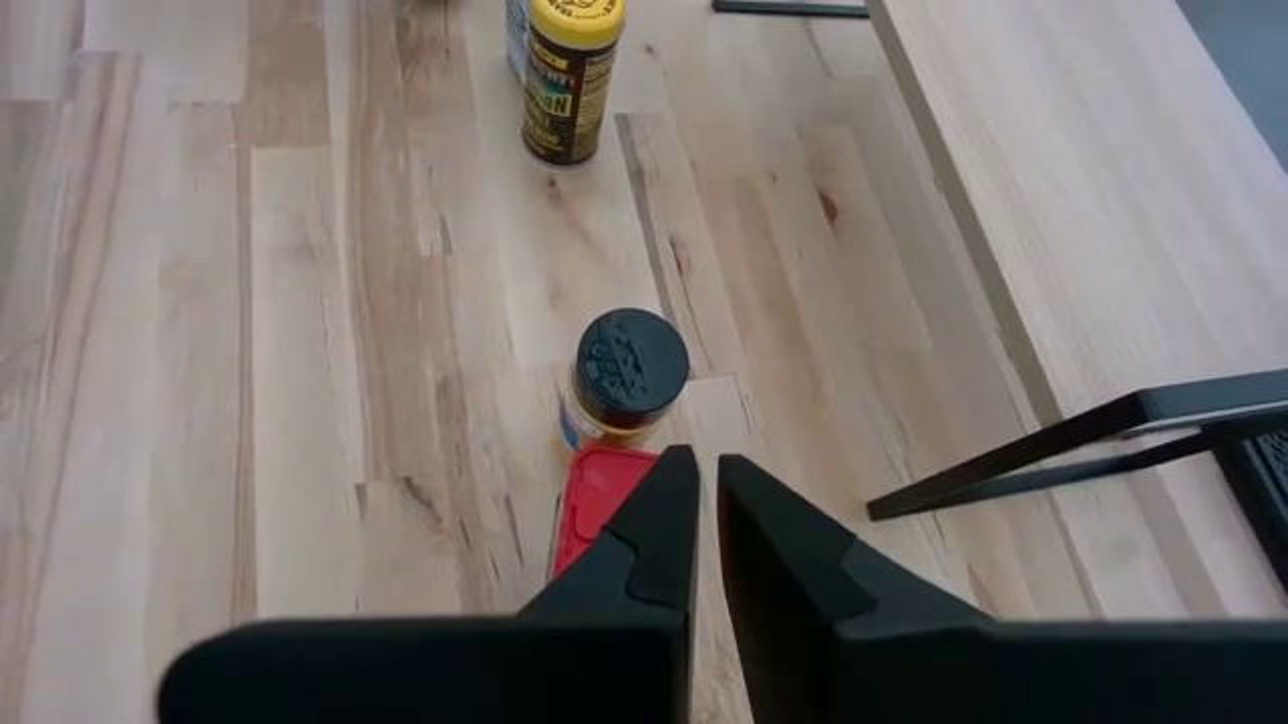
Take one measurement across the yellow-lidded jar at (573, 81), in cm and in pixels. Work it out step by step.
True span ≈ 4.7 cm
Edge pixels: (526, 79), (608, 83)
Span in pixels = sqrt((608 - 526)^2 + (83 - 79)^2) = 82 px
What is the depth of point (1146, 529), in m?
0.407
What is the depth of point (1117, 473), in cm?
41.8
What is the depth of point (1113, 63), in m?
0.335
